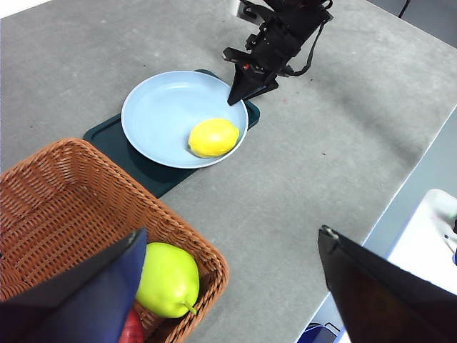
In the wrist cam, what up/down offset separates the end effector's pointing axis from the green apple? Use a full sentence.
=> To line the gripper up with the green apple in its own frame, it must move 14.8 cm down.
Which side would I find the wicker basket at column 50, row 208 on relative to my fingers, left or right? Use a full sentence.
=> To center on the wicker basket, the arm must translate left.
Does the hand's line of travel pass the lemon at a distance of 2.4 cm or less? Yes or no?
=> No.
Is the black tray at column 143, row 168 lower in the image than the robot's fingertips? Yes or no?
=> No.
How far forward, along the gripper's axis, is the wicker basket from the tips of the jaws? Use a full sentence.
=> Along the tool axis, the wicker basket sits beyond the tool tip by 27.8 cm.
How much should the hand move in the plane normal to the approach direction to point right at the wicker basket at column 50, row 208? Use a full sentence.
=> Aligning the claw with the wicker basket at column 50, row 208 in the gripper's frame takes 24.7 cm to the left and 12.7 cm down.
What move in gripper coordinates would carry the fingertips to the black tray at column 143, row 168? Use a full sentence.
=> In the end effector's own frame, reaching the black tray at column 143, row 168 takes a move of 13.8 cm to the left, 9.7 cm down and 35.2 cm forward.
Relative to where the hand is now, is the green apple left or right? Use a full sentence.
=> Measured against the claw, the green apple lies left.
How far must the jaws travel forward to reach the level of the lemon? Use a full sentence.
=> The fingertips would draw even with the lemon after a forward move of 35.8 cm.
